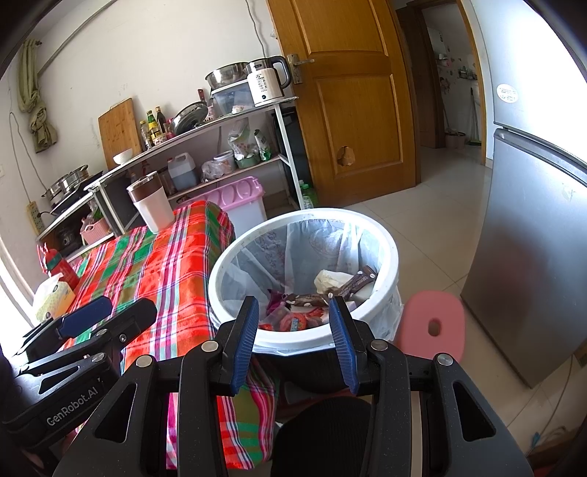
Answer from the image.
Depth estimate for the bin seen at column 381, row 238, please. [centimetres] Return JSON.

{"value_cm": 27.5}

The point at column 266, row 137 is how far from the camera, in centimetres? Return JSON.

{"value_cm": 133.5}

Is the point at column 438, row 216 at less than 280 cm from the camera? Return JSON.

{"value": true}

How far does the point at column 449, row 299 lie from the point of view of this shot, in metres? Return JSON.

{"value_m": 0.510}

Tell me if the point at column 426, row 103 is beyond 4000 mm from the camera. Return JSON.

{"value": false}

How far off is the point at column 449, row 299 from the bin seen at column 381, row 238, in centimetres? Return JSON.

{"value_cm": 43.3}

